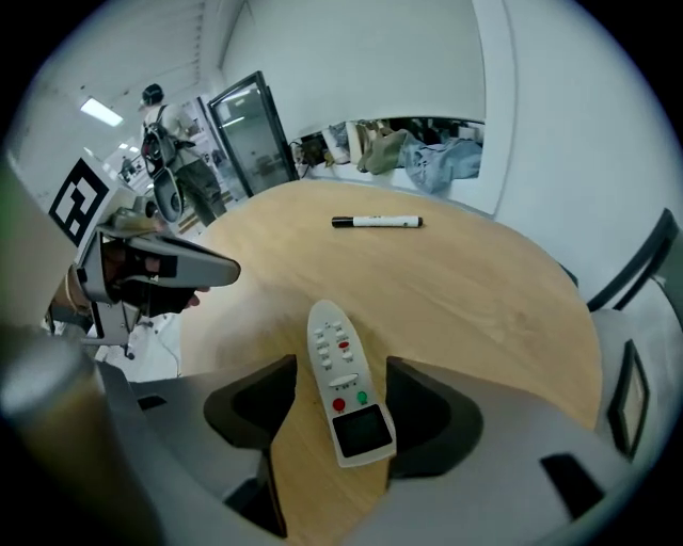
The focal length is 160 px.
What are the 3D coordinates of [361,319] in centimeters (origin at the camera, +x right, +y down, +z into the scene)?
(1.9, 4.2, 15.5)

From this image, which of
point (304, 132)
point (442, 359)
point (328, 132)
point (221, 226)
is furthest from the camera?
point (304, 132)

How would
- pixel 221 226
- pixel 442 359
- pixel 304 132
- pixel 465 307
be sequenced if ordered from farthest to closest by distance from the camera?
pixel 304 132 > pixel 221 226 > pixel 465 307 > pixel 442 359

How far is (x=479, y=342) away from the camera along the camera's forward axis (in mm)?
112

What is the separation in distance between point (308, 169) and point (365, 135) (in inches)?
23.49

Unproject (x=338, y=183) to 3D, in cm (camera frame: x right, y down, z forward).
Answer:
(-0.9, -27.6, 44.2)

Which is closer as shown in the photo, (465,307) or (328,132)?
(465,307)

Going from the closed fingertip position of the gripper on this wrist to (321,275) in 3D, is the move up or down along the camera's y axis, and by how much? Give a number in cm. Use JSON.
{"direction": "up", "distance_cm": 5.4}

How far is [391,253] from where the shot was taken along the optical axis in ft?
0.676

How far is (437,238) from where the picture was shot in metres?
0.208

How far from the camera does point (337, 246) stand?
0.777ft

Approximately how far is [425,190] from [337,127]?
662 mm

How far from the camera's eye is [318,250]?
0.795 feet

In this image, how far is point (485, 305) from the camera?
13.2 cm

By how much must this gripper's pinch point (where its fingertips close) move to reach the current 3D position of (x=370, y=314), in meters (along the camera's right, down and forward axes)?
(0.036, -0.016, 0.050)

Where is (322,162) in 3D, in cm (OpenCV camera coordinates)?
(-14.4, -87.0, 108.0)

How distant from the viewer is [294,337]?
0.513ft

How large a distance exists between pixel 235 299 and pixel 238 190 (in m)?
3.011

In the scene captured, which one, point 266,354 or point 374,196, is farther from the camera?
point 374,196

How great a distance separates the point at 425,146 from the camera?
593 millimetres

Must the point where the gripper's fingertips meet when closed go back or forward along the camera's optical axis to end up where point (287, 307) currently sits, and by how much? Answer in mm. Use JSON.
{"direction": "forward", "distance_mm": 76}

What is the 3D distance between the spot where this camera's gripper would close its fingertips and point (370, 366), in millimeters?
43

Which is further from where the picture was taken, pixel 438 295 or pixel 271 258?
pixel 271 258

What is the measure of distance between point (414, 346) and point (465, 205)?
701 millimetres

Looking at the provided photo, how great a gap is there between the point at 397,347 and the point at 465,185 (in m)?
0.699

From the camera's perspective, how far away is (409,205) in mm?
283

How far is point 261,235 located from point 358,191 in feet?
0.820
